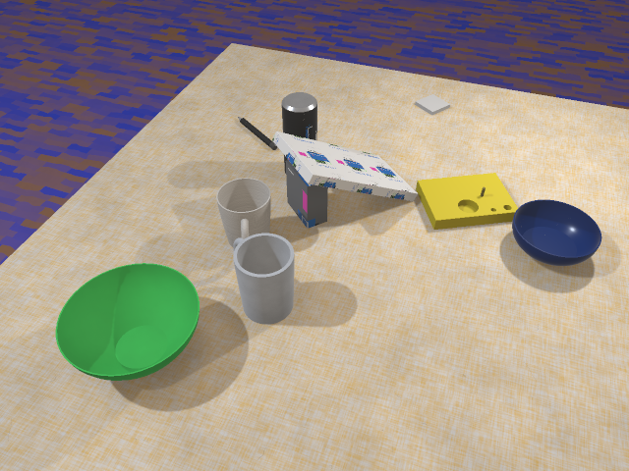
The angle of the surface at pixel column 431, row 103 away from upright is 90 degrees.
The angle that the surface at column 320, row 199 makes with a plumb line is 0 degrees.
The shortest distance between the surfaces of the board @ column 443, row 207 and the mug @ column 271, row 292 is 24.0 cm.
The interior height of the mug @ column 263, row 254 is 8.4 cm.
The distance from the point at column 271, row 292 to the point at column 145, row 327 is 16.9 cm.
